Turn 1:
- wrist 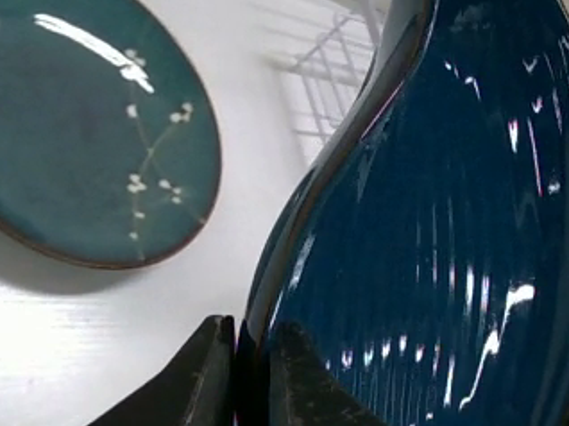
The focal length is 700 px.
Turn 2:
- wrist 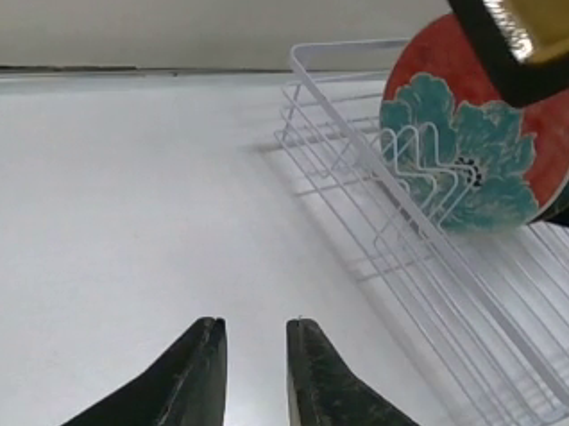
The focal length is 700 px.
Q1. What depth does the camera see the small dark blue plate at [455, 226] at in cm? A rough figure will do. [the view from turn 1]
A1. Estimated at 19 cm.

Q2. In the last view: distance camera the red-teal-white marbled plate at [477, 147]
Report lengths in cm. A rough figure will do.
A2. Around 68 cm.

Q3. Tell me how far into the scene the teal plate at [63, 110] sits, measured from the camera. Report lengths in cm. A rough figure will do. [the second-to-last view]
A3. That's 45 cm.

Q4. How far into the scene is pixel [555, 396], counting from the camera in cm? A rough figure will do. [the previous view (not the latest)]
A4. 21 cm or so.

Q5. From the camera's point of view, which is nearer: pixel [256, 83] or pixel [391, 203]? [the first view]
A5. Going with pixel [391, 203].

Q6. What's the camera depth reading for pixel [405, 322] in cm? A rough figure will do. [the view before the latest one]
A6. The camera is 18 cm from pixel [405, 322].

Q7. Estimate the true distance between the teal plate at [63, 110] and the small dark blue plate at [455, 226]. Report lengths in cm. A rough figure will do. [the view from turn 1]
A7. It comes to 32 cm.

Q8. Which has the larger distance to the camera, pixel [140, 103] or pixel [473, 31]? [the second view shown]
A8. That's pixel [140, 103].

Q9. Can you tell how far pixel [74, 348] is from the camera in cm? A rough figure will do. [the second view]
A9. Its depth is about 50 cm.

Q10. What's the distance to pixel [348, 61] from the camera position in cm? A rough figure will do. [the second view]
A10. That's 91 cm.

